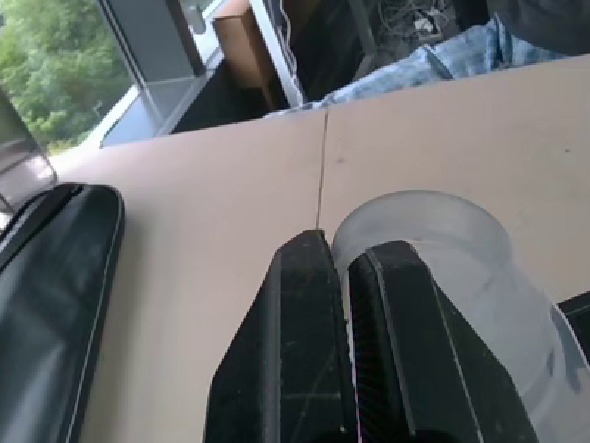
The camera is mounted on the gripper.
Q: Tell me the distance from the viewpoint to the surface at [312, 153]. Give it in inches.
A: 18.9 in
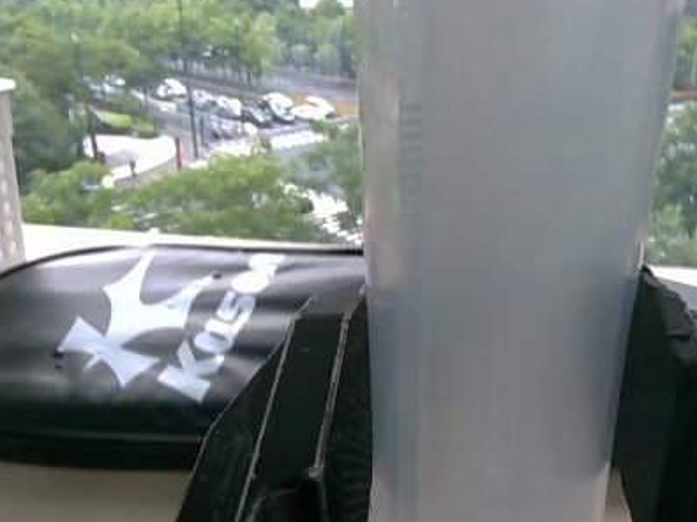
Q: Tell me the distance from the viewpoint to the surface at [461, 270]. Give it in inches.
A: 3.0 in
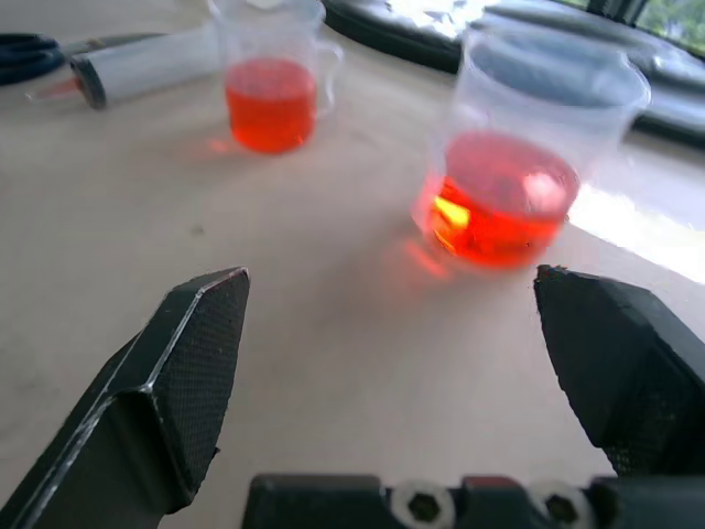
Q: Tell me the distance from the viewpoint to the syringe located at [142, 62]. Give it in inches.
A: 13.5 in
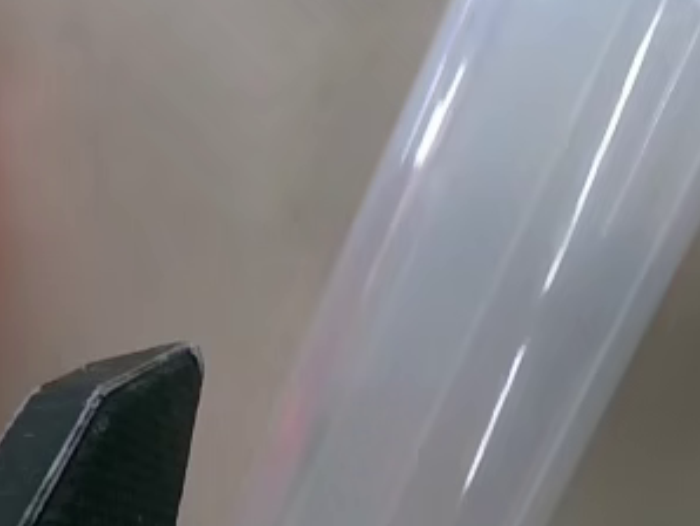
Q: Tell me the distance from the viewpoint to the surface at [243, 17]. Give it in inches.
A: 6.1 in
